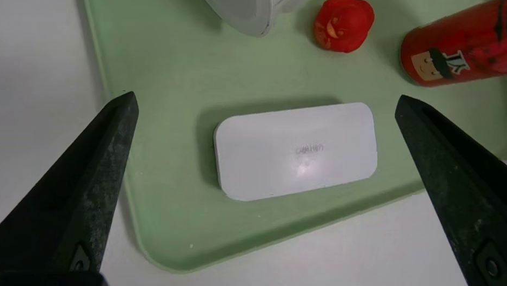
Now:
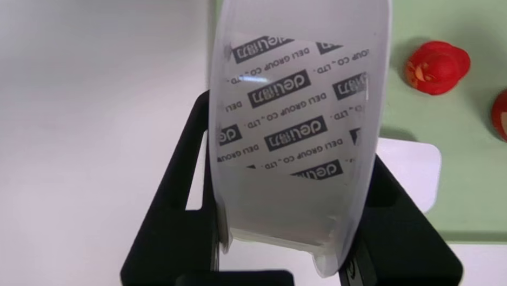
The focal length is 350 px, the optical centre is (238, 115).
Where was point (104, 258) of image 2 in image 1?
out of view
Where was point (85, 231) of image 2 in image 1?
out of view
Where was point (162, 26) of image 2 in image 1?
[19, 29]
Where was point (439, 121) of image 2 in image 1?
[358, 78]
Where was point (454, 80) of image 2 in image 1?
[363, 32]
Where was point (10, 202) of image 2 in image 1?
out of view
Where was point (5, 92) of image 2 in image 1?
out of view
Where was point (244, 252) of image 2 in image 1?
[192, 281]
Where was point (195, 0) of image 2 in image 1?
out of view
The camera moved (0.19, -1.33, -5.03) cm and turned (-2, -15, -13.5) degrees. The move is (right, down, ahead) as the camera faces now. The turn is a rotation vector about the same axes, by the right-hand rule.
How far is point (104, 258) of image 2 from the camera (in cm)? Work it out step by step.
Match in image 1: out of view, so can't triangulate
Estimated depth ≈ 31.7 cm
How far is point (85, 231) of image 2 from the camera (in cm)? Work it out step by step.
Match in image 1: out of view, so can't triangulate
Estimated depth ≈ 31.6 cm
